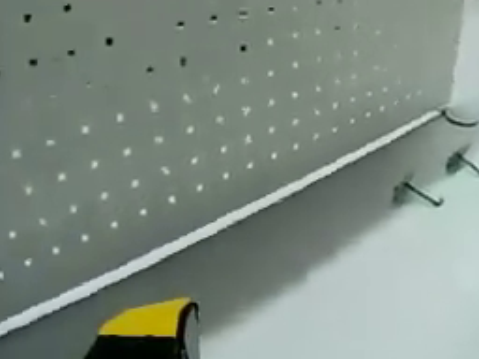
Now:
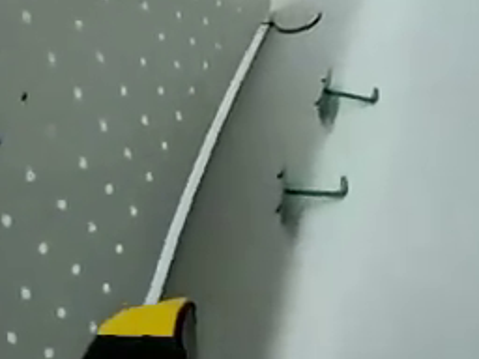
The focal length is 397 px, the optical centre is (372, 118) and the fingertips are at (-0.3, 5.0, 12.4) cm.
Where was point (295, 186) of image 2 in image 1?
[412, 184]
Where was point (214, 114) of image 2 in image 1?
[377, 137]
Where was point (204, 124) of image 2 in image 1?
[367, 137]
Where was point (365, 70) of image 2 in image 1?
out of view
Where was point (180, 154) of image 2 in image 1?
[343, 140]
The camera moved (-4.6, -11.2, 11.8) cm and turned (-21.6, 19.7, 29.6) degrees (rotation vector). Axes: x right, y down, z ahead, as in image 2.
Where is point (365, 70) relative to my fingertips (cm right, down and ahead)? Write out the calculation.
In image 1: out of view, so can't triangulate
Depth by eye ≈ 33.3 cm
Right of the camera = (x - centre x) × depth / focal length = (365 - 372) × 33.3 / 397 = -0.6 cm
Down from the camera = (y - centre y) × depth / focal length = (70 - 118) × 33.3 / 397 = -4.0 cm
From the fingertips = (right, down, depth) - fingertips = (-0.6, -4.0, 33.3) - (-0.3, 5.0, 12.4) = (-0.3, -9.0, 20.9) cm
Between the fingers? no
